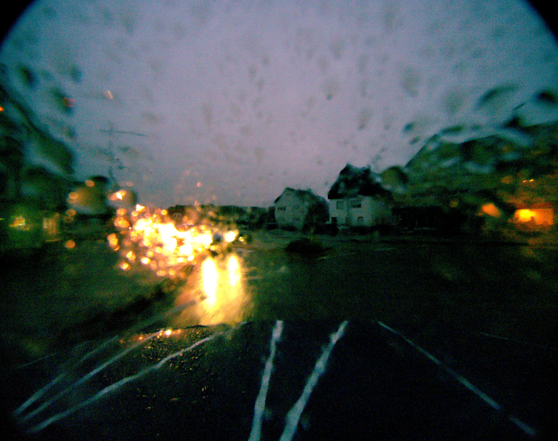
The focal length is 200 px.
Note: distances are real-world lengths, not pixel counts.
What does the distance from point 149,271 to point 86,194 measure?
4668 cm

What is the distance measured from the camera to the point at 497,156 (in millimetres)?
22110

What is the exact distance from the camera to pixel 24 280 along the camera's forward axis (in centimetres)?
604

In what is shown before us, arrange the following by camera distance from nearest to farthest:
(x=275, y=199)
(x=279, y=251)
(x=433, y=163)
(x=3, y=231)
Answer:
1. (x=279, y=251)
2. (x=3, y=231)
3. (x=433, y=163)
4. (x=275, y=199)

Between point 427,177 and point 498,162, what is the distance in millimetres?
6301

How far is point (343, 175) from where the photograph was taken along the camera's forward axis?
3753cm

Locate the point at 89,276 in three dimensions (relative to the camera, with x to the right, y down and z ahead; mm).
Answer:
(-5992, 1687, 6153)

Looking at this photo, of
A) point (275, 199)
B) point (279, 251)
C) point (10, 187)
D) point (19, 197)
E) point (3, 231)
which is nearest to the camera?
point (279, 251)

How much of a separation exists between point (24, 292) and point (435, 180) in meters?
34.3

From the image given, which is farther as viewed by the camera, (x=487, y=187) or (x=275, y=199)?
(x=275, y=199)

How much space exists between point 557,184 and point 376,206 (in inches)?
737

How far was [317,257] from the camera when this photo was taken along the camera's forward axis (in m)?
8.29

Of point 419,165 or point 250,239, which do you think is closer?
point 250,239

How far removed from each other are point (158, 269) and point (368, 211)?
33.6 metres

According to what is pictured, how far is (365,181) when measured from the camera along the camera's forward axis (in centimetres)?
3408

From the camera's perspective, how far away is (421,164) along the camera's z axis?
87.2 ft

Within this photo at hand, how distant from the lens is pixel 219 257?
10.6 meters

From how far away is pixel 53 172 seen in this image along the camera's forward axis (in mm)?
19714

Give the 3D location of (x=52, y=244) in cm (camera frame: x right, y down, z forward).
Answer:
(-1791, 174, 1544)

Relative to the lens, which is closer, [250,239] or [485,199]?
[250,239]

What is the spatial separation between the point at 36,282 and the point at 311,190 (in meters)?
49.3

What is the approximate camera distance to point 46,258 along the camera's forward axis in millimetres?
9787

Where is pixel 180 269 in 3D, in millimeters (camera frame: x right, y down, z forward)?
(-3750, 1771, 7384)
